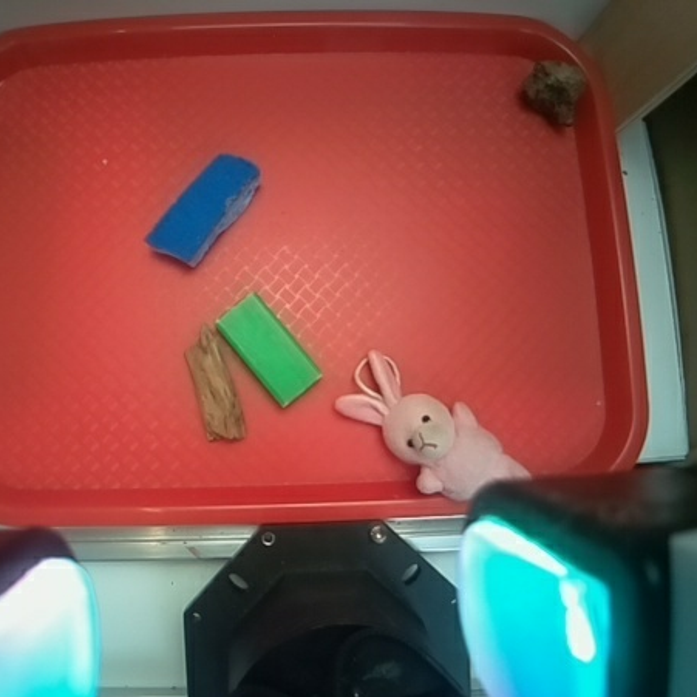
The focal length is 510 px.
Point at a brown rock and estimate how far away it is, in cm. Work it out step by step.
Pixel: (554, 90)
Edges: (543, 118), (560, 62)
Size in the image = sqrt((560 - 543)^2 + (118 - 62)^2) = 59 px
True size: about 3.5 cm
Distance from the camera = focal length * true size / size in the image = 510 * 3.5 / 59 = 30.3 cm
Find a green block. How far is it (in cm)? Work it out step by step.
Pixel: (269, 350)
Edges: (234, 306), (305, 393)
Size in the image = sqrt((305 - 234)^2 + (393 - 306)^2) = 112 px
True size: about 6.2 cm
Distance from the camera = focal length * true size / size in the image = 510 * 6.2 / 112 = 28.2 cm
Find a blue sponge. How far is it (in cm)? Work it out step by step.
Pixel: (203, 210)
Edges: (166, 255), (248, 161)
Size in the image = sqrt((248 - 166)^2 + (255 - 161)^2) = 125 px
True size: about 7.1 cm
Distance from the camera = focal length * true size / size in the image = 510 * 7.1 / 125 = 29.0 cm
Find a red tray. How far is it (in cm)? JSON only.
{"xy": [461, 187], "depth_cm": 30.0}
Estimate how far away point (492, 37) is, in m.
0.300
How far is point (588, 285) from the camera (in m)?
0.296
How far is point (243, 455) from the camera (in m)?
0.288
